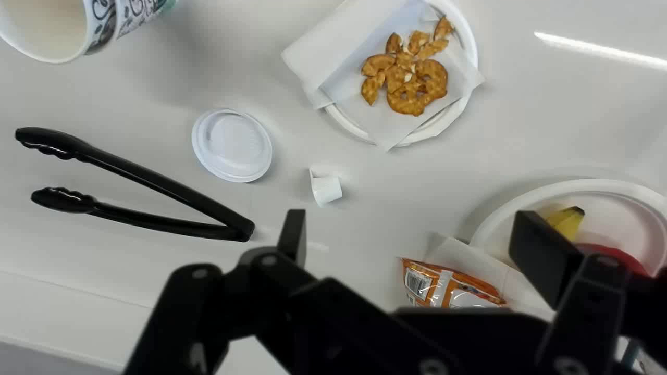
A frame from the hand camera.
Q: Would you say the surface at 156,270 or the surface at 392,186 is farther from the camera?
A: the surface at 156,270
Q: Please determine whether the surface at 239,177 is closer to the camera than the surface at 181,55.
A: no
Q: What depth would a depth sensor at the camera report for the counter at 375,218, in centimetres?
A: 47.3 centimetres
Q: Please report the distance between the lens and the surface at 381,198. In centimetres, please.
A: 45.4 centimetres
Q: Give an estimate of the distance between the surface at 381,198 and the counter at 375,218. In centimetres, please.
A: 3.2 centimetres
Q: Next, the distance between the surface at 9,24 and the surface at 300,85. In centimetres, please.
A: 22.8 centimetres
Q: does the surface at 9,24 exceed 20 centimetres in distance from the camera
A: yes
